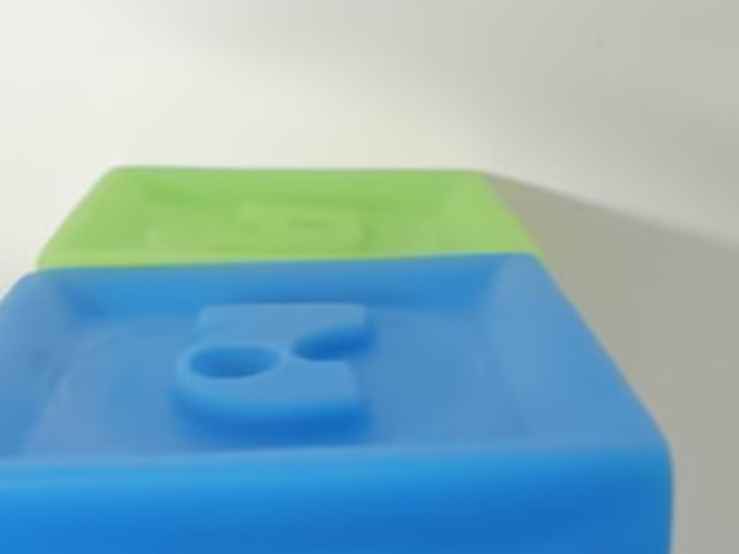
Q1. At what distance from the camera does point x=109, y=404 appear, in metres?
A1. 0.093 metres, roughly.

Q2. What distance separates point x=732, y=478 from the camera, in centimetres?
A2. Somewhere near 19.3 centimetres.

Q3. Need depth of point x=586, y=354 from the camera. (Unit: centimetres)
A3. I'd say 10.2 centimetres.

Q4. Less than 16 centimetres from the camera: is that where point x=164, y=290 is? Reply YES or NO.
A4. YES

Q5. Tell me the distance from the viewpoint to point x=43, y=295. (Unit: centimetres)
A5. 11.8 centimetres, roughly.

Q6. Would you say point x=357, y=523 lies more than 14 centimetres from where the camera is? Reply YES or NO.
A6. NO

